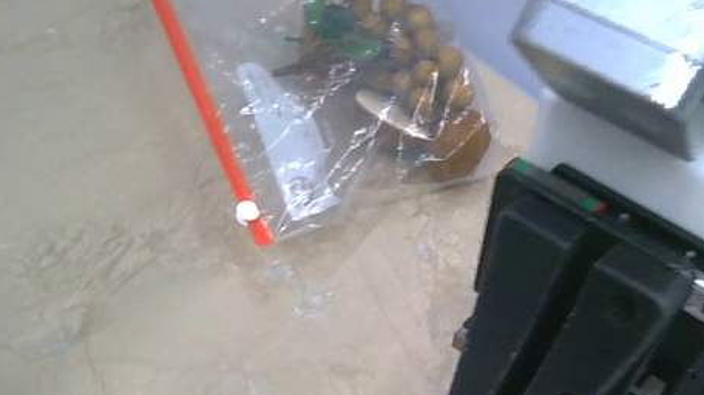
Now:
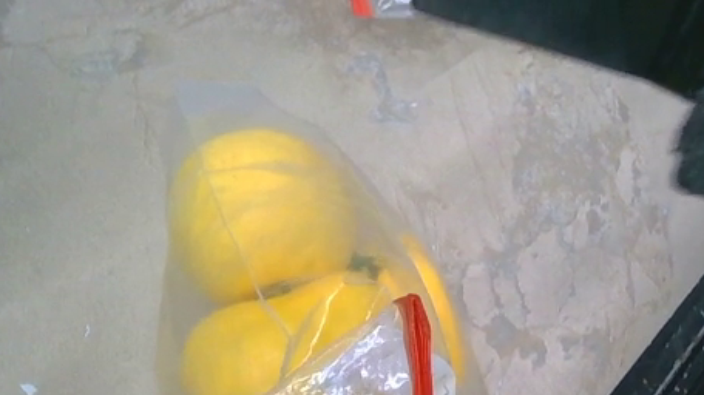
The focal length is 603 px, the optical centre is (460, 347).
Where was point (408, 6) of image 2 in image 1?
[303, 222]
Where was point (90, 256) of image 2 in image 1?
out of view
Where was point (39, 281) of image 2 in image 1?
out of view
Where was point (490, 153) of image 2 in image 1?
[404, 315]
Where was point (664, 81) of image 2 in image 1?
moved
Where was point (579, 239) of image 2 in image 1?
hidden
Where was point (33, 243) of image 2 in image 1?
out of view
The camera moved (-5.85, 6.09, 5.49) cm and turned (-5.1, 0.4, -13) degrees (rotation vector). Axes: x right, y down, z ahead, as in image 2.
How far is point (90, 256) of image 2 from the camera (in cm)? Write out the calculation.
In image 1: out of view, so can't triangulate
Depth by eye ≈ 30.9 cm
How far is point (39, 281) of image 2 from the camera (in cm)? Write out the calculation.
In image 1: out of view, so can't triangulate
Depth by eye ≈ 29.7 cm
